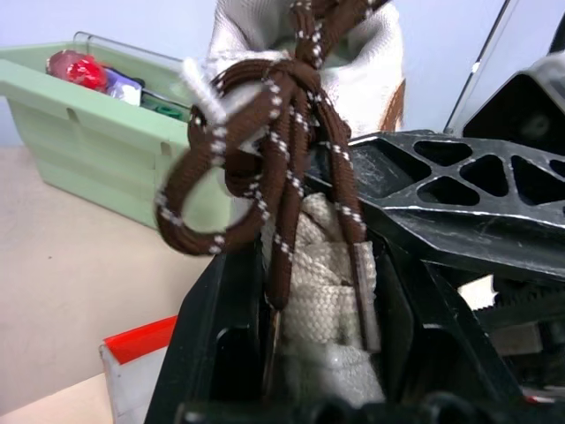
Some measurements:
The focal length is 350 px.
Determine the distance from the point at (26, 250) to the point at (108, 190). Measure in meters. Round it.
0.09 m

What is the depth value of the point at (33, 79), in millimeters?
299 mm

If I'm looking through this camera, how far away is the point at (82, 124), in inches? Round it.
12 in

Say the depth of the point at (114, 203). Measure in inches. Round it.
14 in

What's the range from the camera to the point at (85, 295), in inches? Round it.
12 in

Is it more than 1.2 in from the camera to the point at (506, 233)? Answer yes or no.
yes

